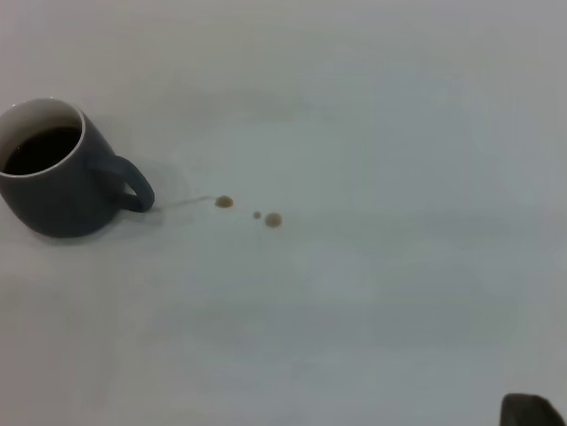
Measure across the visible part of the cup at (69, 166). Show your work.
Physical size ≈ 9.7 cm
Edge pixels: (18, 217), (101, 136)
Apparent size = √((101 - 18)² + (217 - 136)²) = 116 px
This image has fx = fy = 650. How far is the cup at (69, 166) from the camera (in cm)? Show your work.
Distance from the camera = focal length × physical size / apparent size = 650 × 9.7 / 116 = 54.4 cm
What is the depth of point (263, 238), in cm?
55.8
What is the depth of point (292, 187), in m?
0.585
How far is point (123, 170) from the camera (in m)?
0.531
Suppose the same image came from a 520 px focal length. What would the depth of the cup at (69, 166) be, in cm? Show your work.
Distance from the camera = focal length × physical size / apparent size = 520 × 9.7 / 116 = 43.5 cm
